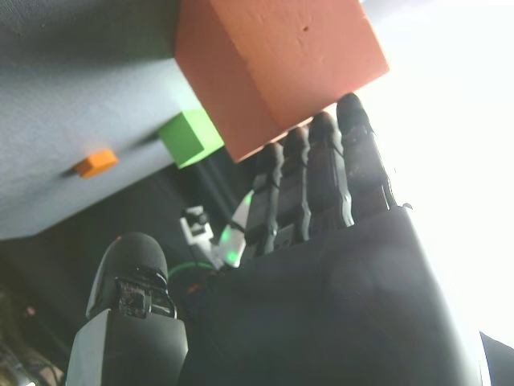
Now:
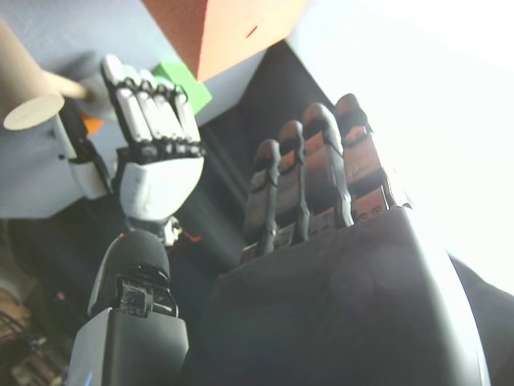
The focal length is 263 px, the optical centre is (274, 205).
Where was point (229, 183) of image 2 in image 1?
[222, 204]
